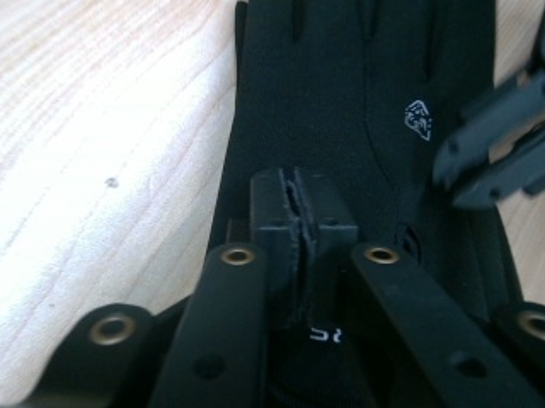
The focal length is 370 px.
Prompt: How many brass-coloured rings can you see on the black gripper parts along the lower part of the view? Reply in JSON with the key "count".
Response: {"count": 4}

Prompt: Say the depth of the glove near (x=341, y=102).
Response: About 12.2 cm.

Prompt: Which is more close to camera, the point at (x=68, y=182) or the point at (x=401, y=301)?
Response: The point at (x=401, y=301).

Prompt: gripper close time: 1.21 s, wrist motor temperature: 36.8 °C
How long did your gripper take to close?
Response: My gripper took 1.21 s to close.

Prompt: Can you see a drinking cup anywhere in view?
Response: No, there is no drinking cup in view.

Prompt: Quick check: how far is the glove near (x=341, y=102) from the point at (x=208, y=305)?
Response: About 8.5 cm.

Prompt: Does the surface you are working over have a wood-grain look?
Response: Yes, it does.

